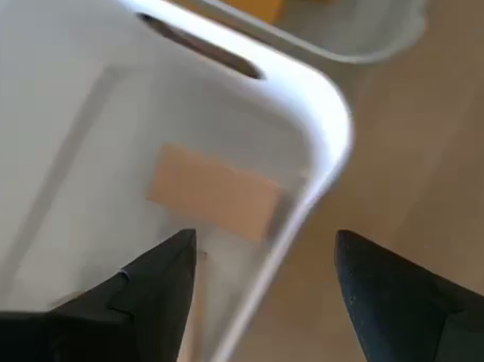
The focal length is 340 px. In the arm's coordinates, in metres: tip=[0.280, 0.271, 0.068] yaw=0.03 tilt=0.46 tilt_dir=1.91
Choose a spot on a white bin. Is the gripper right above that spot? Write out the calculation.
White bin: at (329, 111)
Spot straight below the gripper: (281, 235)
Offset right in the image ≈ 0.019 m
Offset up in the image ≈ 0.046 m
Image right, in the arm's axes = (cos(yaw), sin(yaw)) = (cos(0.03), sin(0.03)) = (1.000, 0.030)
Image up, in the arm's axes = (-sin(yaw), cos(yaw)) = (-0.030, 1.000)
Move = offset right × image right + offset up × image up = 0.019 × (1.000, 0.030) + 0.046 × (-0.030, 1.000) = (0.018, 0.047) m
Target = tip + move = (0.280, 0.271) + (0.018, 0.047) = (0.298, 0.318) m
Length of the move = √(0.018² + 0.047²) = 0.050 m
Lined up (within 0.02 m)? 0.050 ≥ 0.02, so no
